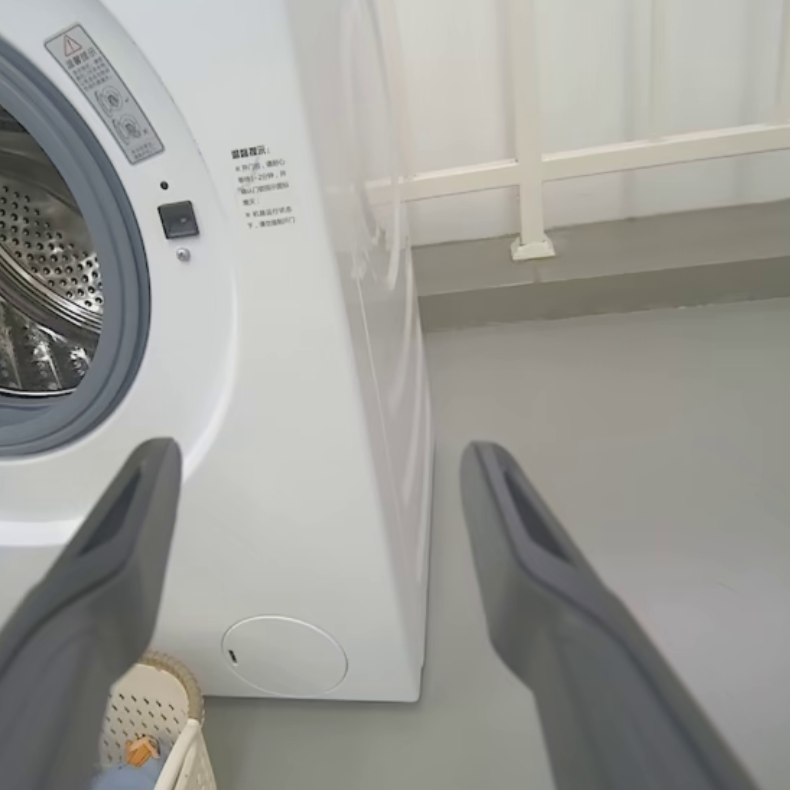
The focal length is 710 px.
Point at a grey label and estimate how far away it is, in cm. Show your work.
Location: (72, 48)
Opposite edges: (62, 33), (151, 156)
Apparent span = √((151 - 62)² + (156 - 33)²) = 152 px
True span ≈ 7.9 cm
Distance from the camera = focal length · true span / apparent span = 710 · 7.9 / 152 = 36.9 cm
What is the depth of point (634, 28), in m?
1.035
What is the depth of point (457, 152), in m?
1.155
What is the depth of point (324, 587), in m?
0.522
